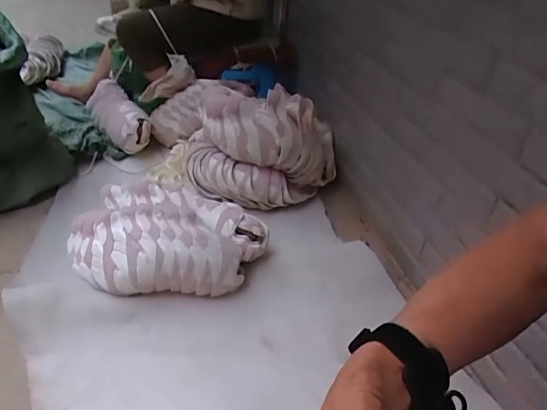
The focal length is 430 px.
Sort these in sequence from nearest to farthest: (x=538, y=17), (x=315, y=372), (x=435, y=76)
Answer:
1. (x=538, y=17)
2. (x=315, y=372)
3. (x=435, y=76)

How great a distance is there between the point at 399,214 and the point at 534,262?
2.602 ft

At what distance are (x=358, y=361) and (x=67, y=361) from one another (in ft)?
2.347

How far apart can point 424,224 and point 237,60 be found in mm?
1153

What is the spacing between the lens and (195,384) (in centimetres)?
80.7

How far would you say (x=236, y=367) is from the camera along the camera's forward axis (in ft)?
2.795

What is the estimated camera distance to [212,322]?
3.016ft

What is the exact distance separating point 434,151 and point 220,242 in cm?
47.8

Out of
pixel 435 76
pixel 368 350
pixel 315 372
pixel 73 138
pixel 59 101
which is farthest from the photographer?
pixel 59 101

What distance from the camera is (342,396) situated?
25.5 centimetres

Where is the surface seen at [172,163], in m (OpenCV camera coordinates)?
(-0.340, -0.139, 1.451)

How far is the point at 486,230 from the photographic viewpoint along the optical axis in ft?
2.702

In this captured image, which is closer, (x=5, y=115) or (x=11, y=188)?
(x=5, y=115)

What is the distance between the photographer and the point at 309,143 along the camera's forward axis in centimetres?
117.7

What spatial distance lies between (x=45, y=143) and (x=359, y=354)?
1330mm

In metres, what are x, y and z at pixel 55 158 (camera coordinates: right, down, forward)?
(-0.694, -0.148, 1.356)

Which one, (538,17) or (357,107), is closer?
(538,17)

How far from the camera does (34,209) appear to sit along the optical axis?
4.001 feet

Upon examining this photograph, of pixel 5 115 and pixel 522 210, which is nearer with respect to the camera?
pixel 522 210

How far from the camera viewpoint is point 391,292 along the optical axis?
1057 millimetres

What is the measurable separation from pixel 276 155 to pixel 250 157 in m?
0.084

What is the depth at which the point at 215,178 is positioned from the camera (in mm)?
1231

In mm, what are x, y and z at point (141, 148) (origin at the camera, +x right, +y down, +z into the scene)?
(-452, -194, 1465)
